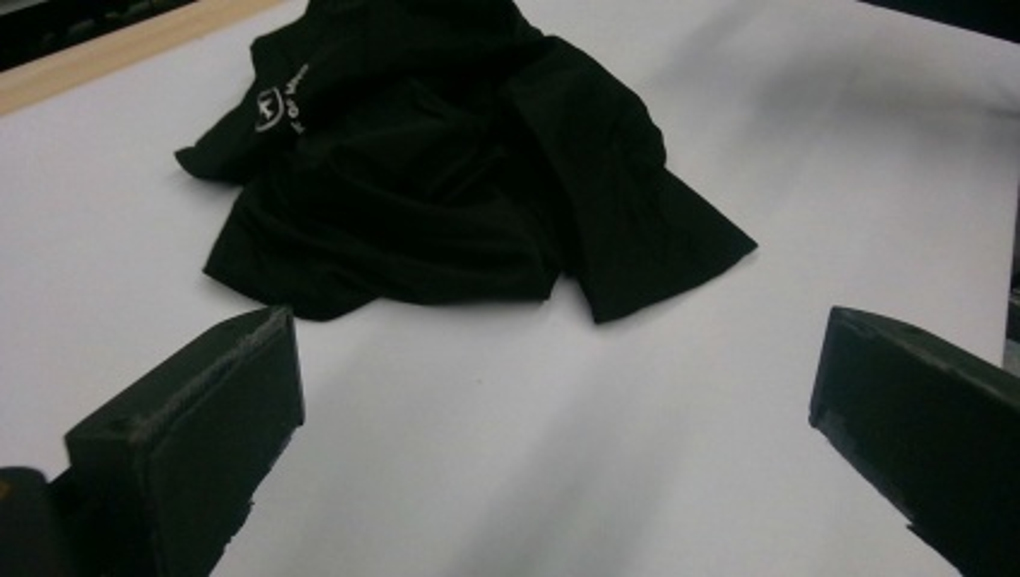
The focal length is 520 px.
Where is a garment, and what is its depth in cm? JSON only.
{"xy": [460, 169], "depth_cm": 23.5}
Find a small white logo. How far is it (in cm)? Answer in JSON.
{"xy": [275, 109], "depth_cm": 24.2}
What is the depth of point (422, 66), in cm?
25.0
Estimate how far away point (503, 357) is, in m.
0.218
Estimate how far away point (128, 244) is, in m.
0.244
